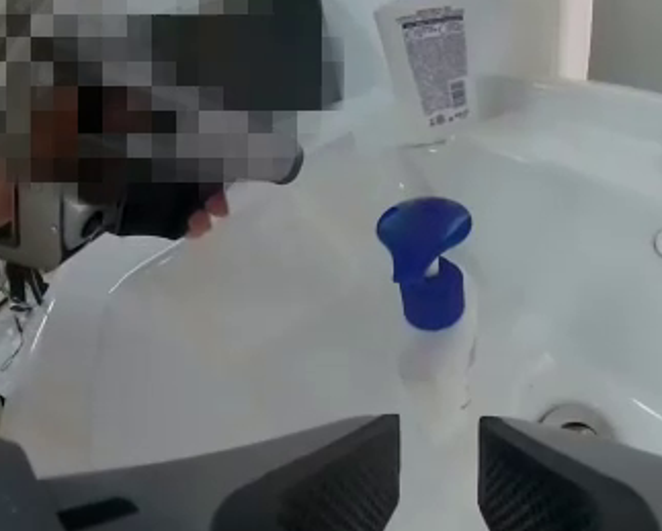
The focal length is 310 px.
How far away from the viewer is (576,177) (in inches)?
6.56

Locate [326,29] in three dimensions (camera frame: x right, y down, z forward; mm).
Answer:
(-47, -552, 652)

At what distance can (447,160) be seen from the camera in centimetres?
28.6

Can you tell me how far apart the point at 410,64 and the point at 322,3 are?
1.848ft

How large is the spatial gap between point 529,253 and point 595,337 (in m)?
0.094

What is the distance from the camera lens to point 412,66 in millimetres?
258

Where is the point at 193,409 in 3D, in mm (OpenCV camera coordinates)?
(-148, 144, 318)

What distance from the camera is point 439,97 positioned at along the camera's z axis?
0.878ft

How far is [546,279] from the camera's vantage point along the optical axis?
0.221 metres

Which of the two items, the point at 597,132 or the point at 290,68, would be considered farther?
the point at 290,68

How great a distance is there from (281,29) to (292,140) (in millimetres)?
687

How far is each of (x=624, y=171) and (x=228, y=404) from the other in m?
0.396

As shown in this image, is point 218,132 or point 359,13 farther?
point 359,13

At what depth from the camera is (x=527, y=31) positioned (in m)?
0.280

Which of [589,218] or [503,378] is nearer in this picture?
[589,218]

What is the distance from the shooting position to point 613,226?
15.0 centimetres

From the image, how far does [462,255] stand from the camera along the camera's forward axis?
30.9 centimetres
